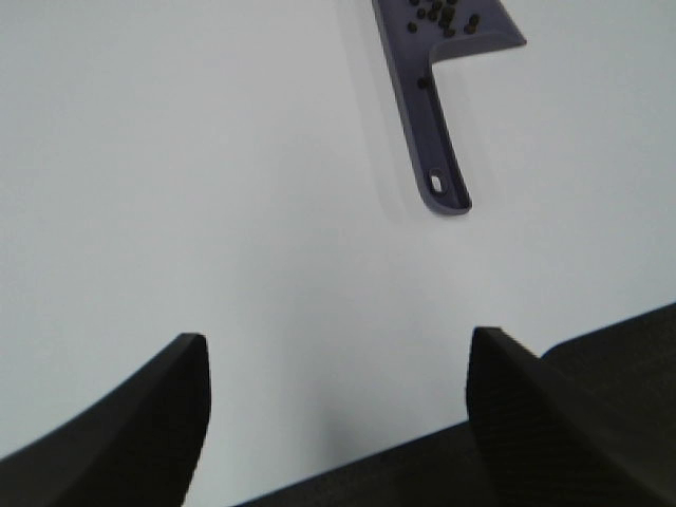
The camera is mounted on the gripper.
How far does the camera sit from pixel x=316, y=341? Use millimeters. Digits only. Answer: 340
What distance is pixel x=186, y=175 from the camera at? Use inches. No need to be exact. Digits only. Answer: 15
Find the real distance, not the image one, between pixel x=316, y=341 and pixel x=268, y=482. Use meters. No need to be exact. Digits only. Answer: 0.09
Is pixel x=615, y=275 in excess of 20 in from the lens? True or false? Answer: False
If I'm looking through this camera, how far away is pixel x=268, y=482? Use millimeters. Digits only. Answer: 304
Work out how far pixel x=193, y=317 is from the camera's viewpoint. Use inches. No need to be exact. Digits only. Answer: 14
